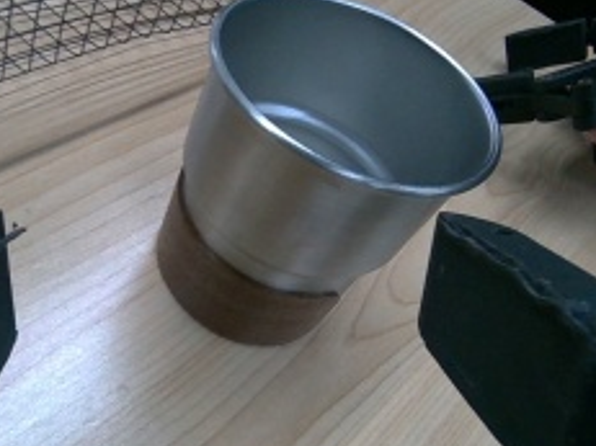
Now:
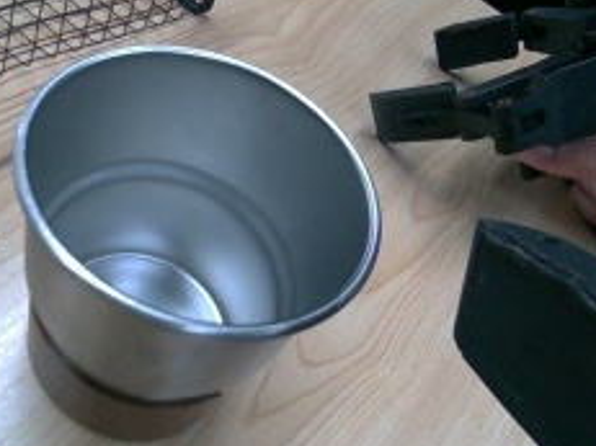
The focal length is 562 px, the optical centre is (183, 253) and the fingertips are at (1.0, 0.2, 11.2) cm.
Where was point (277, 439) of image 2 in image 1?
[374, 359]
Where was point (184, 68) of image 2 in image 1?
[325, 13]
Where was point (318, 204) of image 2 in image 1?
[433, 136]
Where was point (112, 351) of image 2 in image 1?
[274, 221]
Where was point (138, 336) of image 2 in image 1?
[309, 195]
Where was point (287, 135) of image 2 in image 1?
[409, 76]
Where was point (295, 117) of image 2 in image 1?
[421, 60]
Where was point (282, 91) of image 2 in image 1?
[412, 37]
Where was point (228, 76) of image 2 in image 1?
[362, 22]
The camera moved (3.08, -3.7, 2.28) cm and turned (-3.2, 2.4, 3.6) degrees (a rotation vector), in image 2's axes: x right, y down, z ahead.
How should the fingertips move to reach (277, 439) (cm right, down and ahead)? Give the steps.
In image 1: (374, 359)
Lens distortion: small
With the camera's turn undone = (374, 359) rotated by (3.2, -2.4, -3.6) degrees = (352, 314)
Disparity in y = 314 − 439 = -125 px
Pixels from centre = 314 − 253 = 61 px
Depth = (focal length × move down − pixels from centre × move ahead) ÷ disparity = (562 × (-3.7) − 61 × 2.28) ÷ (-125) = (-2079.4 − 139.08) ÷ (-125) = -2218.48 ÷ (-125) = 17.7 cm
Right of the camera = (x − centre x) × depth ÷ focal length = (277 − 183) × 17.7 ÷ 562 = 3.0 cm
Down from the camera = (y − centre y) × depth ÷ focal length = (439 − 253) × 17.7 ÷ 562 = 5.9 cm
Offset = (right, down, depth) − fingertips = (3.0, 5.9, 17.7) − (1.0, 0.2, 11.2) = (2.0, 5.7, 6.5) cm
Would closing now pinch that exact spot? no
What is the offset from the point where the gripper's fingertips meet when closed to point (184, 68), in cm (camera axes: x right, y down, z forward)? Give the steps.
In image 1: (325, 13)
Lens distortion: small
With the camera's turn undone = (325, 13) rotated by (3.2, -2.4, -3.6) degrees = (287, -31)
Disparity in x = 287 − 184 = 103 px
Pixels from centre = 287 − 183 = 104 px
Depth = (focal length × move right − pixels from centre × move ahead) ÷ disparity = (562 × 3.08 − 104 × 2.28) ÷ 103 = (1730.96 − 237.12) ÷ 103 = 1493.84 ÷ 103 = 14.5 cm
Right of the camera = (x − centre x) × depth ÷ focal length = (184 − 183) × 14.5 ÷ 562 = 0.0 cm
Down from the camera = (y − centre y) × depth ÷ focal length = (68 − 253) × 14.5 ÷ 562 = -4.8 cm
Offset = (right, down, depth) − fingertips = (0.0, -4.8, 14.5) − (1.0, 0.2, 11.2) = (-1.0, -5.0, 3.3) cm
Would closing now pinch that exact spot? no
